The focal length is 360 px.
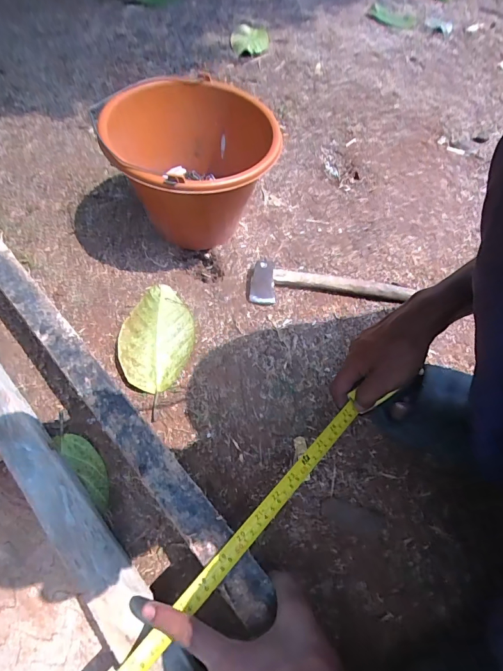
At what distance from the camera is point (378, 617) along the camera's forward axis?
0.367 m

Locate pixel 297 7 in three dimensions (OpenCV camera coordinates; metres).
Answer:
(0.155, -1.092, 1.198)

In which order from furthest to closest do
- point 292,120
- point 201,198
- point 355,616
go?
point 292,120
point 201,198
point 355,616

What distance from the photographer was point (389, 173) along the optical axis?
76.7cm

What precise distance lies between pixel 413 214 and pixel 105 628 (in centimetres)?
77.6

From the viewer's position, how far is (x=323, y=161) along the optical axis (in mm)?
788

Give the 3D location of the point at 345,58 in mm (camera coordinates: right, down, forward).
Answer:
(271, -794, 1032)

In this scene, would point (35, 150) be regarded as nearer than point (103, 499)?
No

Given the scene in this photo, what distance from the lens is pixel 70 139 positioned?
742mm

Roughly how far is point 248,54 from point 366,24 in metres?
0.459

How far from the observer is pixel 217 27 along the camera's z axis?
3.498ft

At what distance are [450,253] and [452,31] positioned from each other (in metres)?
1.047

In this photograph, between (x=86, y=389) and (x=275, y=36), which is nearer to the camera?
(x=86, y=389)

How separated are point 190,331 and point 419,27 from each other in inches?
53.70

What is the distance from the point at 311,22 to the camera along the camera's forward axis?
1146mm

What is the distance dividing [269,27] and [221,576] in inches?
56.53

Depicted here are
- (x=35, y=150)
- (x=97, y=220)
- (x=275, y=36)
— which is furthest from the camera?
(x=275, y=36)

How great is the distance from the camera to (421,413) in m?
0.443

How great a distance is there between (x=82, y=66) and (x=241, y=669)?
3.891 feet

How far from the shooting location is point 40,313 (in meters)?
0.449

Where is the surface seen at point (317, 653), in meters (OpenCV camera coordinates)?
(0.049, 0.236, 0.267)

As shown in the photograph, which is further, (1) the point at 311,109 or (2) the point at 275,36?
(2) the point at 275,36

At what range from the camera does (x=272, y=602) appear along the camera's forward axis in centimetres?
31.8
